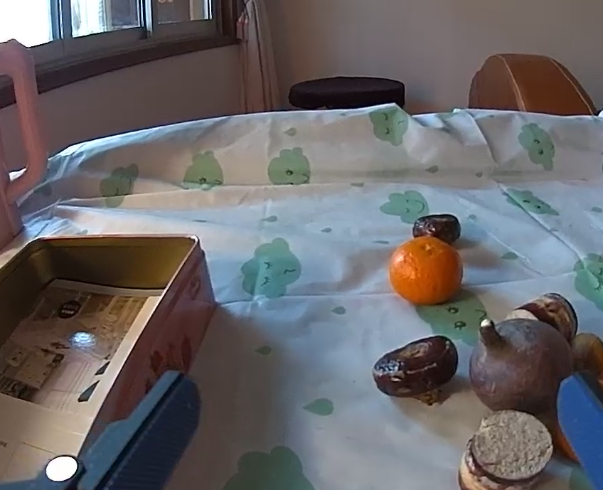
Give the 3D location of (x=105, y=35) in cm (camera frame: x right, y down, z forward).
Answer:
(-79.3, -79.8, 143.1)

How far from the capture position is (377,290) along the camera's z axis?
278 mm

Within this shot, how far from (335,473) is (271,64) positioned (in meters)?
2.43

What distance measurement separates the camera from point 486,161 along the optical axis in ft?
1.43

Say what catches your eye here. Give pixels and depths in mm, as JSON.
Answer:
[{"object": "dark date", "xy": [414, 365], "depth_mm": 184}, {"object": "open pink tin", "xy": [34, 333], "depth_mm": 259}, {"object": "tangerine", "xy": [425, 269], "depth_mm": 249}, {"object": "stem", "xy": [489, 335], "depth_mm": 174}]

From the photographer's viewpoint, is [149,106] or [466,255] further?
[149,106]

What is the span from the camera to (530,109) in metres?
1.17

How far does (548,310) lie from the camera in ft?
0.65

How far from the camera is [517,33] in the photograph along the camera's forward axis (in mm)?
2033

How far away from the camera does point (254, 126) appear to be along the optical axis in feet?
1.56

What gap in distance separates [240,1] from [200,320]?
93.42 inches

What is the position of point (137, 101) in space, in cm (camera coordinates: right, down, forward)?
(-67.4, -56.6, 159.7)

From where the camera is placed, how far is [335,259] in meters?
0.31

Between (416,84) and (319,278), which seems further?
(416,84)

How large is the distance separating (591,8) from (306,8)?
1.70 meters

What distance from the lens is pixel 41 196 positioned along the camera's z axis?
454 millimetres

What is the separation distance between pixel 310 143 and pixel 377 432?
339mm

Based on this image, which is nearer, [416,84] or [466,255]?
[466,255]
